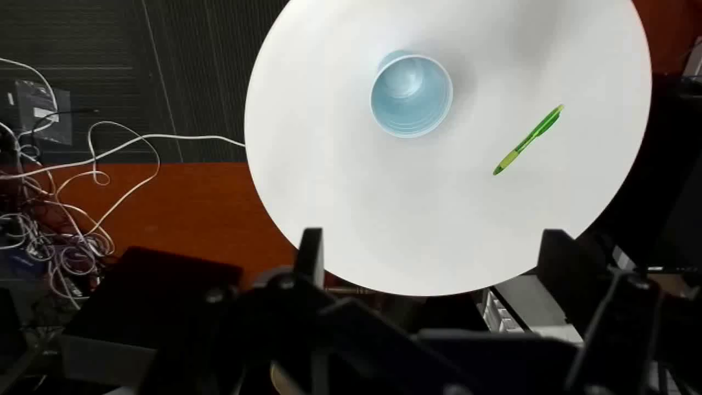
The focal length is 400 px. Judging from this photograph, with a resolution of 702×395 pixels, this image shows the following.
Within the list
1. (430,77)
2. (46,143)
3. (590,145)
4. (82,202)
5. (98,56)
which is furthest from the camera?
(82,202)

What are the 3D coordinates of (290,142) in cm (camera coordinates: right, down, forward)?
(-9.7, -8.5, 60.5)

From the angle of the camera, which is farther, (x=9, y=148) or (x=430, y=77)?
(x=9, y=148)

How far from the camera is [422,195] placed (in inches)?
25.85

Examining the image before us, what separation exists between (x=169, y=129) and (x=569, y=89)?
3.966ft

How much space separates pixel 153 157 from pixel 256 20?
0.598 m

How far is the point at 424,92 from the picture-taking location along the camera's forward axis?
0.535 metres

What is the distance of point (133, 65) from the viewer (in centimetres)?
124.6

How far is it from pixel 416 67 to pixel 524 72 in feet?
0.505

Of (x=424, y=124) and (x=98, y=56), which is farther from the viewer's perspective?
(x=98, y=56)

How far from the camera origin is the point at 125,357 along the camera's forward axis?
1277 millimetres

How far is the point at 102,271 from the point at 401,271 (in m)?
1.438

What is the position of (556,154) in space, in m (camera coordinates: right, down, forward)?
(0.312, -0.069, 0.621)

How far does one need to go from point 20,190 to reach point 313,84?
1.483 m

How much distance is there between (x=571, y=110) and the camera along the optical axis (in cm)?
58.8

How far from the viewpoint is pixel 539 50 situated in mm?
546

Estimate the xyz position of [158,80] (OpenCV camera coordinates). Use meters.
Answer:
(-0.618, -0.373, 1.267)

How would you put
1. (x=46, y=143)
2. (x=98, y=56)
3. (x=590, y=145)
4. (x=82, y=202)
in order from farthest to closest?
(x=82, y=202) > (x=46, y=143) > (x=98, y=56) > (x=590, y=145)

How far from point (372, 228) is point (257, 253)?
1.018 metres

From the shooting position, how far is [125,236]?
1562mm

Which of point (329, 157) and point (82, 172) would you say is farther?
point (82, 172)

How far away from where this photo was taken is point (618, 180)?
2.112 feet

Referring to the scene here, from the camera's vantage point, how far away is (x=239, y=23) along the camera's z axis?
118.6cm
